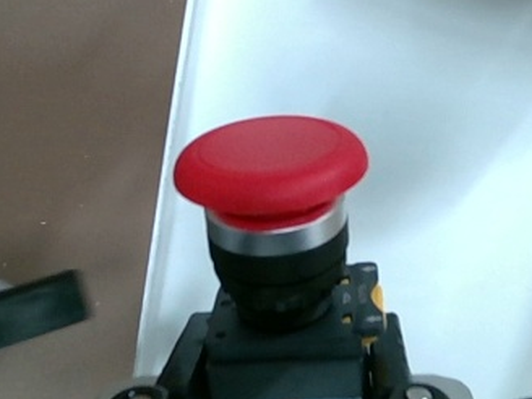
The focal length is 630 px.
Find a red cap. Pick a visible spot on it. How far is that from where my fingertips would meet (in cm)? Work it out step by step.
Where the fingertips would meet: pixel (293, 344), depth: about 16.4 cm
Red cap: pixel (268, 171), depth: about 12.2 cm
Forward = object depth - fingertip depth = 12.2 - 16.4 = -4.2 cm
Right of the fingertips: about -0.2 cm
Down from the fingertips: about -4.9 cm
Total distance = sqrt(forward^2 + right^2 + down^2) = sqrt((-4.2)^2 + (-0.2)^2 + (-4.9)^2) = 6.5 cm
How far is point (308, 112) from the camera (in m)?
0.185
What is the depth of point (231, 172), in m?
0.122
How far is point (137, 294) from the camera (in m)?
0.376
